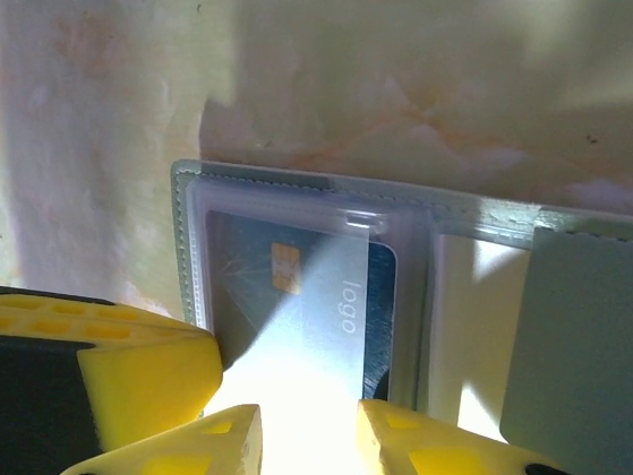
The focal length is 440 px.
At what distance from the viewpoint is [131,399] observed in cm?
9.1

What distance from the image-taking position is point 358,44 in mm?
91

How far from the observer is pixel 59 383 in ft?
0.274

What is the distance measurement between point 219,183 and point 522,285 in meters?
0.074

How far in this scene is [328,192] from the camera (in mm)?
98

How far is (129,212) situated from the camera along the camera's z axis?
169 mm

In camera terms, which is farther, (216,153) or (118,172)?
(118,172)

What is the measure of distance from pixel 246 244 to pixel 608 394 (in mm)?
76

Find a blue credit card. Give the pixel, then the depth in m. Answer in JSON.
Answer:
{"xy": [265, 261], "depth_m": 0.102}

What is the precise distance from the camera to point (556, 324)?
0.240ft

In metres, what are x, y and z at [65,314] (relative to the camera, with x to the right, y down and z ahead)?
(-0.063, 0.020, 0.108)

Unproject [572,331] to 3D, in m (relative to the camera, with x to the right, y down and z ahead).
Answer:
(0.042, 0.015, 0.072)

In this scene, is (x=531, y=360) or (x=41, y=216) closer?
(x=531, y=360)

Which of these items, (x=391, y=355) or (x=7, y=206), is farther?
(x=7, y=206)

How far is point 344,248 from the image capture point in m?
0.087

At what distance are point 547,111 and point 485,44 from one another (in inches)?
0.61

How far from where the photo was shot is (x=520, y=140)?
0.246 ft

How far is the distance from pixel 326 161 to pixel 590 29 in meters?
0.054
